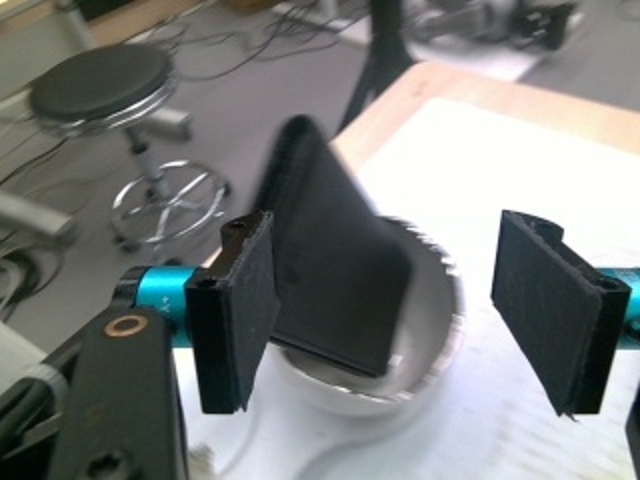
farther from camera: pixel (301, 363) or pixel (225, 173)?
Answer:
pixel (225, 173)
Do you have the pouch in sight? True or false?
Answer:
True.
